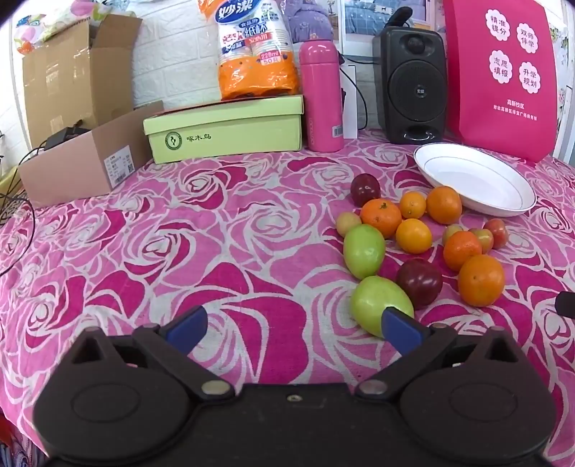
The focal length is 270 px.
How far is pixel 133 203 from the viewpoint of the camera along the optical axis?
337 mm

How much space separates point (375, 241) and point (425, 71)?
364 mm

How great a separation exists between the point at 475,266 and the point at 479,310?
0.037 metres

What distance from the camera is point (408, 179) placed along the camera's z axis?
1.117 feet

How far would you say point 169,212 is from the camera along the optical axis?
12.17 inches

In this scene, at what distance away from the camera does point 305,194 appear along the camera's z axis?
0.310 metres

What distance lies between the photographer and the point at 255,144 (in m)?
0.416

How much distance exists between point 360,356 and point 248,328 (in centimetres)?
7.9

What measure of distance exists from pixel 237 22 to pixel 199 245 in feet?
1.348

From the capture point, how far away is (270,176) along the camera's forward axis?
355 millimetres

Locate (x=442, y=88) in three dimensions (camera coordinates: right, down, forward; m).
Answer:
(0.262, -0.280, 0.359)

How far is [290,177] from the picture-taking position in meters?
0.347

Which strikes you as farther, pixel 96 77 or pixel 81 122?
pixel 81 122

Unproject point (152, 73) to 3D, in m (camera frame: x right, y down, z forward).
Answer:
(-0.327, -0.397, 0.453)

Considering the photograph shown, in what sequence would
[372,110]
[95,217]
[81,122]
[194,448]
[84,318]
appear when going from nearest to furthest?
[194,448]
[84,318]
[95,217]
[81,122]
[372,110]

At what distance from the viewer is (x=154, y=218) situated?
0.301 meters

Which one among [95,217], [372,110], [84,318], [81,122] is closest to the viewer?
[84,318]

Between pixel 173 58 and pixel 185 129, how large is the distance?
0.235m

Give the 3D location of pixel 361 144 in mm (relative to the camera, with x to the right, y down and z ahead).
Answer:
(118, -179, 439)

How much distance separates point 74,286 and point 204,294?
16.6 centimetres

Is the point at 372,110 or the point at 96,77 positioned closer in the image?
the point at 96,77

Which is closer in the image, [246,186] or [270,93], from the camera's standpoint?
[246,186]

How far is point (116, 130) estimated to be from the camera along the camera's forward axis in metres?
0.361
